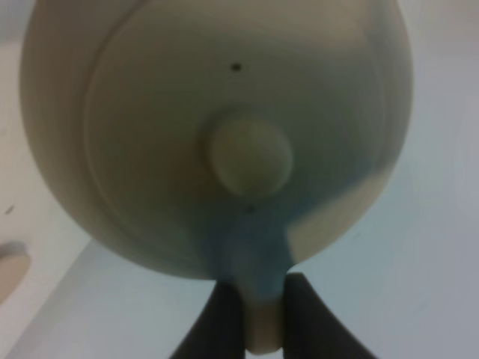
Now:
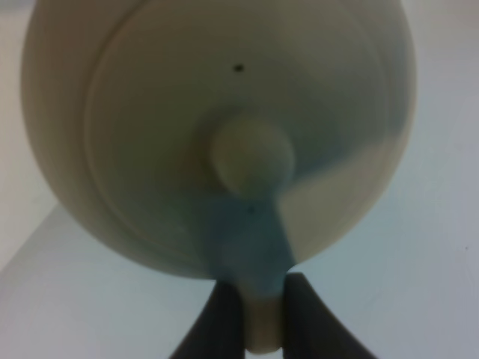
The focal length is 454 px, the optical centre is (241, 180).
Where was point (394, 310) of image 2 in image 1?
[447, 312]
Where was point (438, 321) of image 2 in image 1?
out of view
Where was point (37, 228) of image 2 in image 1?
[89, 241]
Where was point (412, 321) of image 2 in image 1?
[466, 323]
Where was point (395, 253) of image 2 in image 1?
[444, 253]
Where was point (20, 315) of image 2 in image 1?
[77, 325]
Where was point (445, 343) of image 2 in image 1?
out of view
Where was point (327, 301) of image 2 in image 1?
[374, 305]
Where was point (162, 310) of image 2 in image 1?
hidden
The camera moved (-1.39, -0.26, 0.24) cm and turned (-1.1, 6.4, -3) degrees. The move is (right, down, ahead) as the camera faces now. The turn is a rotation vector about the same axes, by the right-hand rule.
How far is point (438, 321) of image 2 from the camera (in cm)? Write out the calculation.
In image 1: out of view, so can't triangulate
Depth ≈ 46.5 cm
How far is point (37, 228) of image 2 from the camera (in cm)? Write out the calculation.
In image 1: (89, 241)
Lens distortion: small
With the camera's turn undone = (89, 241) rotated by (1.1, -6.4, 3) degrees = (28, 225)
Shift in x = 28 - 37 = -9 px, too small to triangulate
Depth ≈ 54.6 cm
